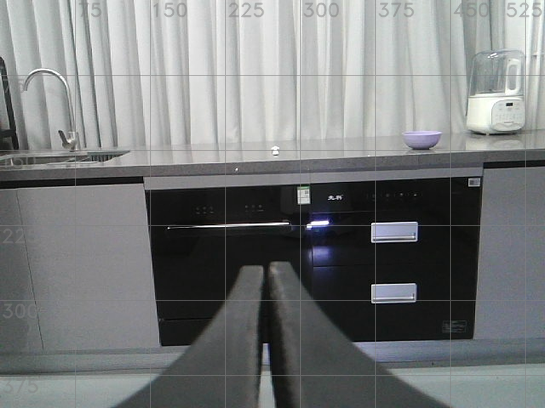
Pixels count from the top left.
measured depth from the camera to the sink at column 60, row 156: 1.81 metres
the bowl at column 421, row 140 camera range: 1.48 metres
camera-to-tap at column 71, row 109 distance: 2.01 metres
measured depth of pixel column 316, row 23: 1.98 metres
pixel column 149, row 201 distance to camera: 1.50 metres
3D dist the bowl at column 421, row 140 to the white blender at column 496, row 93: 0.62 metres
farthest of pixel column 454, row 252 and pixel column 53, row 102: Pixel column 53, row 102
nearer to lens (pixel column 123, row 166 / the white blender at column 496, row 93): Pixel column 123, row 166
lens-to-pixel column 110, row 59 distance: 2.05 metres
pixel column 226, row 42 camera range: 1.98 metres
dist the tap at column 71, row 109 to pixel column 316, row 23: 1.23 metres
